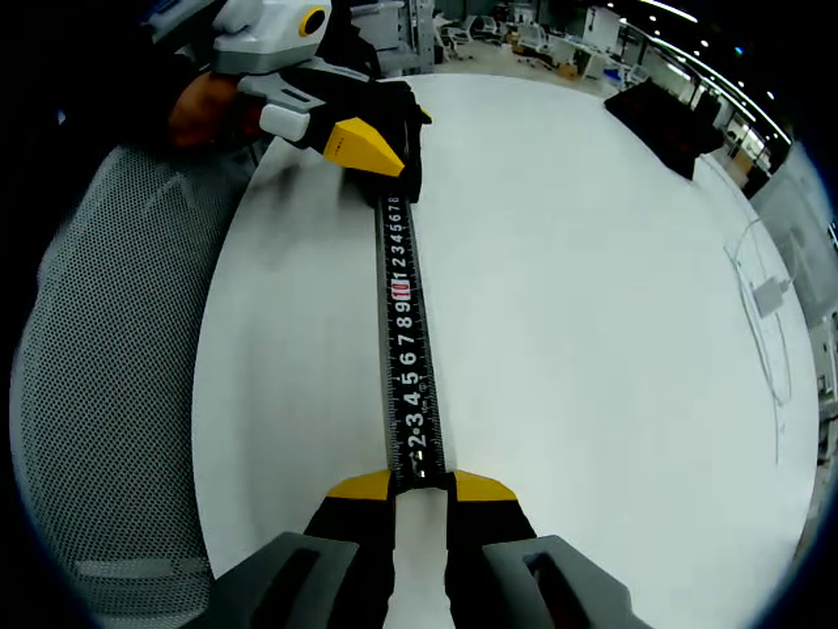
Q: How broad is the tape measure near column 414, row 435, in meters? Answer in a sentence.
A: It measures about 0.022 m.
